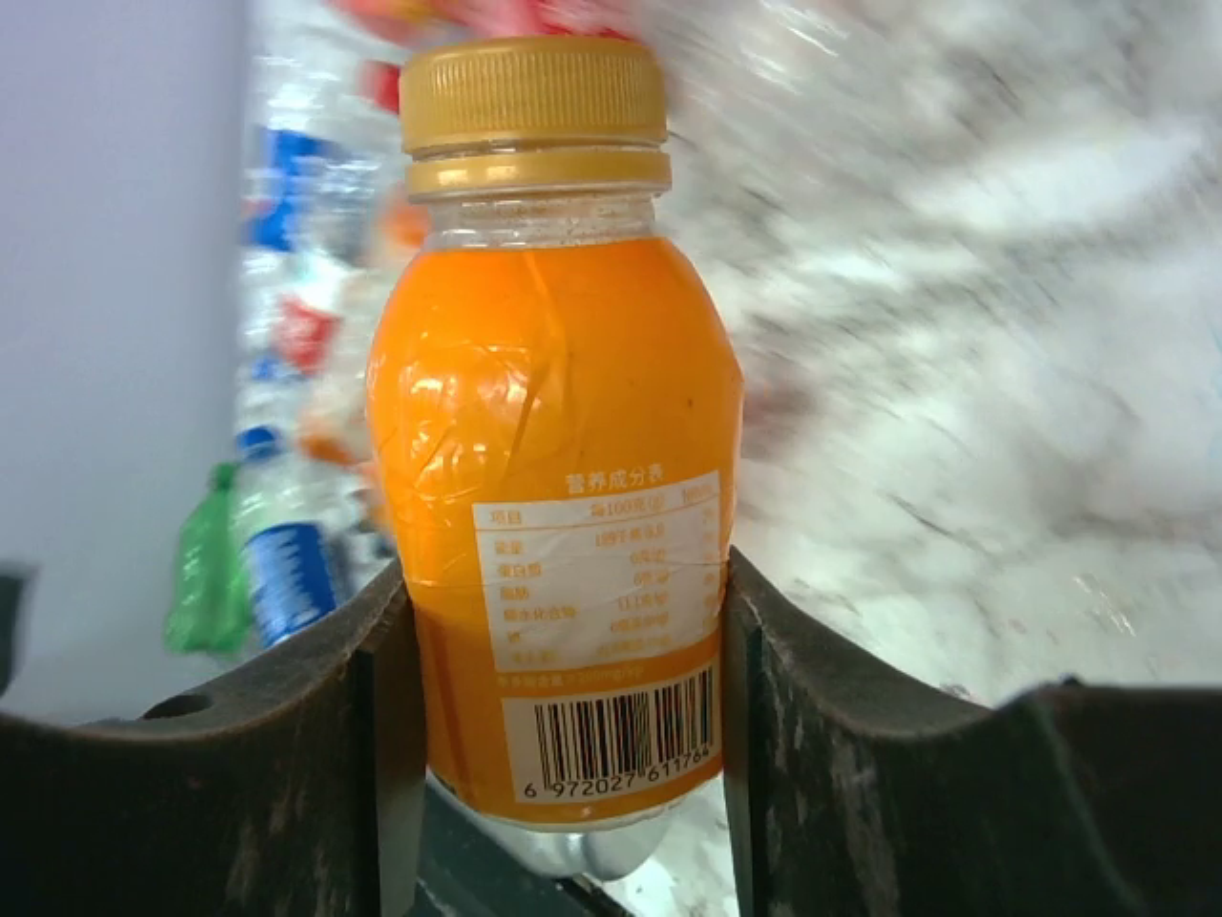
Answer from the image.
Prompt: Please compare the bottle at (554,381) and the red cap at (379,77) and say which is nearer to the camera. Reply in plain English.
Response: Between the bottle at (554,381) and the red cap at (379,77), the lens is nearest to the bottle.

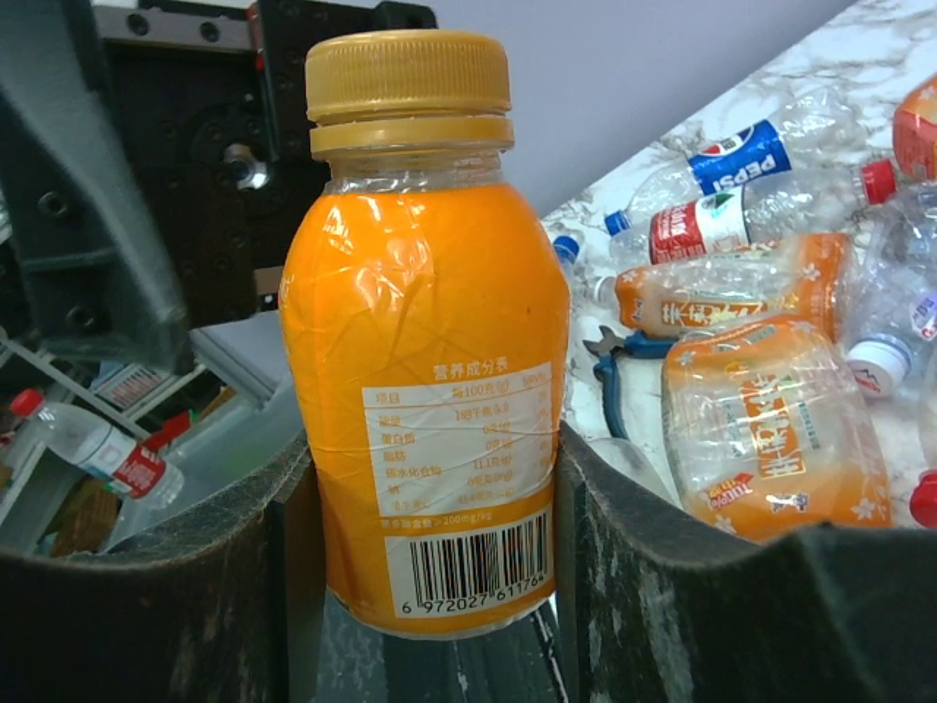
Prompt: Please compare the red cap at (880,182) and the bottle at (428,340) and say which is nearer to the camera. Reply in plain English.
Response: Between the red cap at (880,182) and the bottle at (428,340), the lens is nearest to the bottle.

